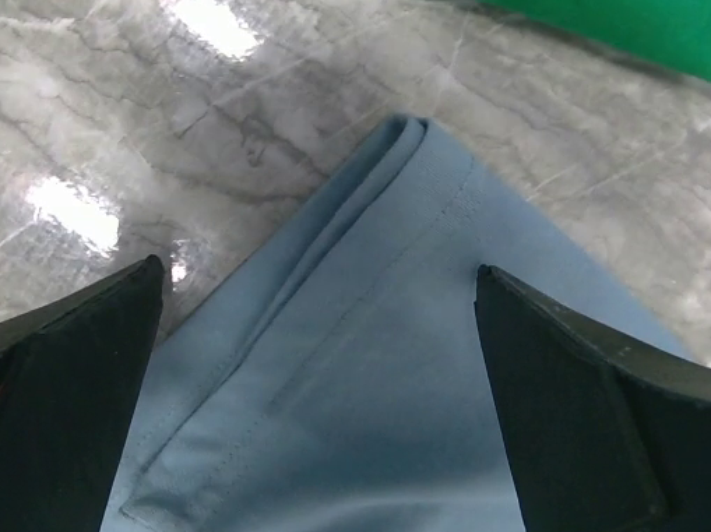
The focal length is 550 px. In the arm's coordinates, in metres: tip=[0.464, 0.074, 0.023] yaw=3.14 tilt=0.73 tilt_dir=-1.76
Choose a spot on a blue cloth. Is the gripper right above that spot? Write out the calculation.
Blue cloth: at (317, 408)
Spot straight below the gripper: (314, 269)
Error right in the picture ~ 0.000 m
Error up in the picture ~ -0.043 m
Picture right, in the arm's axes = (cos(yaw), sin(yaw)) = (cos(3.14), sin(3.14)) = (-1.000, 0.002)
Picture up, in the arm's axes = (-sin(yaw), cos(yaw)) = (-0.002, -1.000)
Move = error right * picture right + error up * picture up = 0.000 * (-1.000, 0.002) + (-0.043) * (-0.002, -1.000) = (0.000, 0.043) m
New position = tip + move = (0.464, 0.074) + (0.000, 0.043) = (0.464, 0.117) m
Length of the move = sqrt(0.000**2 + 0.043**2) = 0.043 m
Lined up (within 0.02 m)? 0.043 >= 0.02, so no
